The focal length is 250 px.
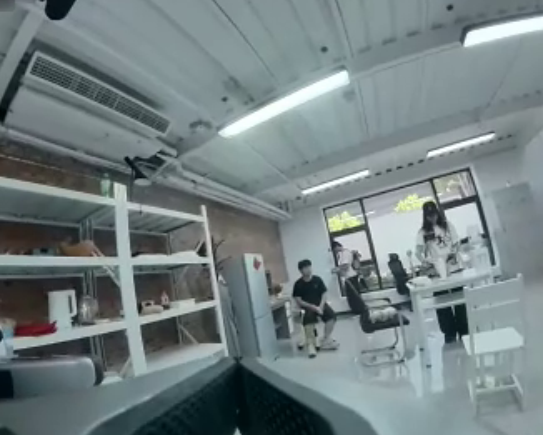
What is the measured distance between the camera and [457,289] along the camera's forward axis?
8.169ft

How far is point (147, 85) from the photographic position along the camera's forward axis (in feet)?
6.269

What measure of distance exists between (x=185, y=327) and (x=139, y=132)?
217.1 cm

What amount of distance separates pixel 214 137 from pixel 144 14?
141.2cm

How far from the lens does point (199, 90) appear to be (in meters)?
2.132

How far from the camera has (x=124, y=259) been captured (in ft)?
4.944

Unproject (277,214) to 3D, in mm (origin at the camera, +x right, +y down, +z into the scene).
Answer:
(126, -73, 5305)

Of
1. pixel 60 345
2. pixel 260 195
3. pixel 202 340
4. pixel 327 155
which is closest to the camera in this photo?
pixel 60 345

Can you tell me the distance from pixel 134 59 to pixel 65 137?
0.870 meters

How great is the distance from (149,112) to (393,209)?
472.0 centimetres

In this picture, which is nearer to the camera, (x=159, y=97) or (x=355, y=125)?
(x=159, y=97)

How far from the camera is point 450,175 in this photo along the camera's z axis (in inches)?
182.16

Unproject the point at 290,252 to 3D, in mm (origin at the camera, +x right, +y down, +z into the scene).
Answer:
(444, 793, 5688)

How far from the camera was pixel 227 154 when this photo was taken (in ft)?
11.173

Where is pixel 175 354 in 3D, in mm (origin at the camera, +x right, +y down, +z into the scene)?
(-847, 1233, 1961)

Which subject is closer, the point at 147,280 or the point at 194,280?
the point at 147,280

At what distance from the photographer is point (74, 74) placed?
1286 mm

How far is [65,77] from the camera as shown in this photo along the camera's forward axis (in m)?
1.268

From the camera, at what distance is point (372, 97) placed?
9.035 feet

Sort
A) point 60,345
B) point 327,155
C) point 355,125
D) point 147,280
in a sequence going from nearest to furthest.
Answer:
1. point 60,345
2. point 147,280
3. point 355,125
4. point 327,155

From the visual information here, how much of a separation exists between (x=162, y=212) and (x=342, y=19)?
2123 mm

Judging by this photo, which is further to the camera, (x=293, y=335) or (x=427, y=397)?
(x=293, y=335)

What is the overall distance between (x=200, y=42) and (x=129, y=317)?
205.0 centimetres
